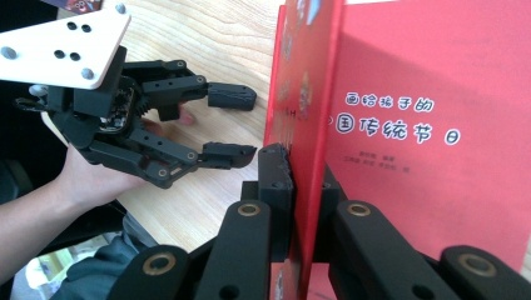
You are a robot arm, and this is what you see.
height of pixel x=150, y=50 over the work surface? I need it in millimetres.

about 0 mm

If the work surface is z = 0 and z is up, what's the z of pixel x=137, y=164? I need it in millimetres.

about 98 mm

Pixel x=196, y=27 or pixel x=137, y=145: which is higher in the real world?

pixel x=137, y=145

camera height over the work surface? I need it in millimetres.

about 211 mm

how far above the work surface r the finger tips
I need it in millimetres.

about 109 mm

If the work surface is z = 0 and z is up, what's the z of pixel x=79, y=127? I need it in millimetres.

about 117 mm

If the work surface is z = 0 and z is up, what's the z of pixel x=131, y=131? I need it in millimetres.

about 88 mm

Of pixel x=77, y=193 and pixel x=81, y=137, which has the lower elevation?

pixel x=77, y=193

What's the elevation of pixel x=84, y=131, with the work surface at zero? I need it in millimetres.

about 115 mm

